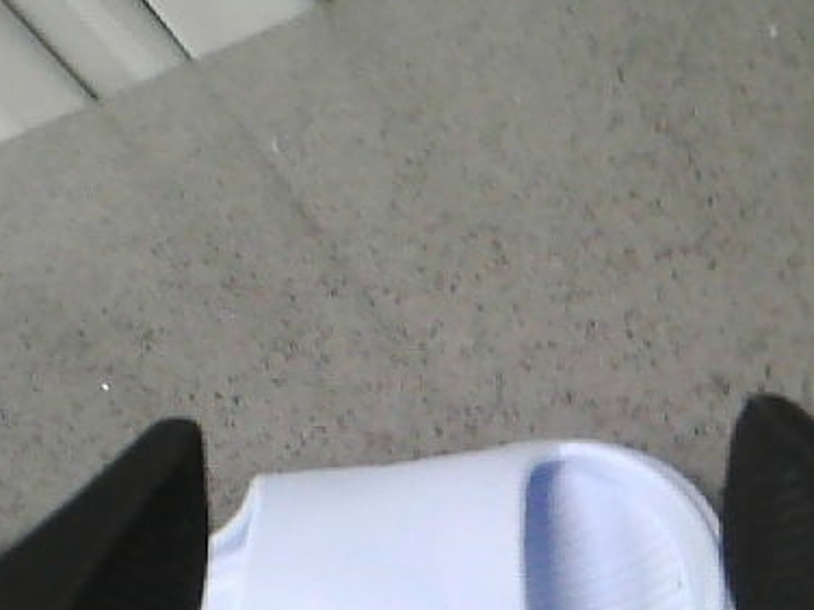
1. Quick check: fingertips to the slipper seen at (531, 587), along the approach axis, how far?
13.0 cm
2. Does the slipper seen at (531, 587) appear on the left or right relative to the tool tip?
Right
